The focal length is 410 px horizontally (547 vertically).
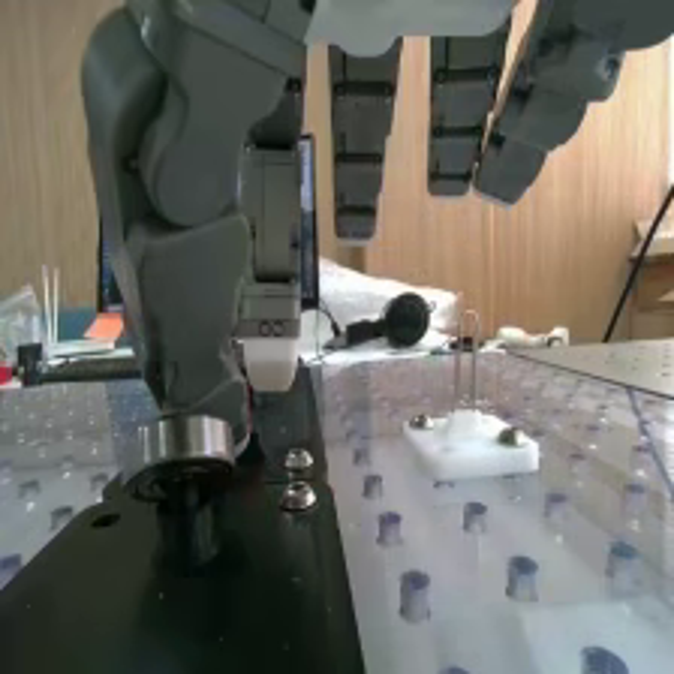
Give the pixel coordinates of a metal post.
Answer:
(188, 440)

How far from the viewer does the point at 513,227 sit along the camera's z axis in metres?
2.731

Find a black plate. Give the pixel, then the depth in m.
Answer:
[227, 603], 0.074 m

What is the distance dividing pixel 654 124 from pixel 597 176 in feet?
1.566

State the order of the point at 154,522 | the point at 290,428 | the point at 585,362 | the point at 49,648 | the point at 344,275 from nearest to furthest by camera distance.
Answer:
the point at 49,648 → the point at 154,522 → the point at 290,428 → the point at 585,362 → the point at 344,275

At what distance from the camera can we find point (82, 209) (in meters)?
2.559

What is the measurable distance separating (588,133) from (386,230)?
4.926 feet

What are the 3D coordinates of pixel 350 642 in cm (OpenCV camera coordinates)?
(0.1, 3.6, 6.4)

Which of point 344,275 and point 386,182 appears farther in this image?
point 386,182

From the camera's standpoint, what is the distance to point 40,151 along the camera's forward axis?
2.506 m

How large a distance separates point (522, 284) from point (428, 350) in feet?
7.132

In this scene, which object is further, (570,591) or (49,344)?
(49,344)

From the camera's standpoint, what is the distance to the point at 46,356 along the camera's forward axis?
3.246ft

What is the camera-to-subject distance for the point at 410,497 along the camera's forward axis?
0.127 metres

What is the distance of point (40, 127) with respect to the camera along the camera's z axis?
249.7 centimetres

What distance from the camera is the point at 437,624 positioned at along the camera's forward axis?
0.261ft

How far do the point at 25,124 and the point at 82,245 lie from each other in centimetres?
61.7

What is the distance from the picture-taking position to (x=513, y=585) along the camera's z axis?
8.8 centimetres

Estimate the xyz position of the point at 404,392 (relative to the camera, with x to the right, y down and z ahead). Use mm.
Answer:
(39, 27, 255)
